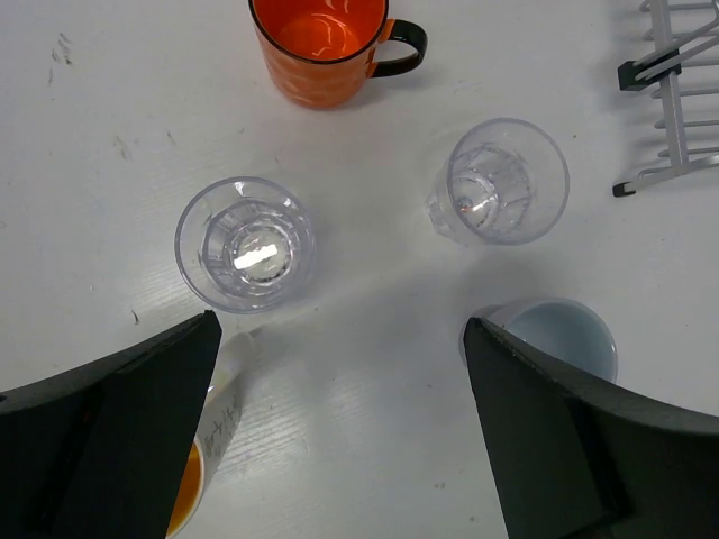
How far are the pincers' tips from the white cup at 563,328, in centimetres? Use a full sentence.
Distance from the claw tips to the white cup at 563,328 is estimated at 21.8 centimeters.

Relative to the gripper, how far over to the left or right is the orange mug, in centimetres? Use a full sentence.
Compared with the fingertips, the orange mug sits off to the side by 3.0 centimeters left.

Along the gripper's pointing direction, how far is the fingertip plane from the orange mug, in centimetres? Use a full sentence.
In the pointing direction, the distance still to close between the jaws and the orange mug is 28.8 centimeters.

Are my fingertips within 75 centimeters of the dish rack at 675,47? Yes or no?
Yes

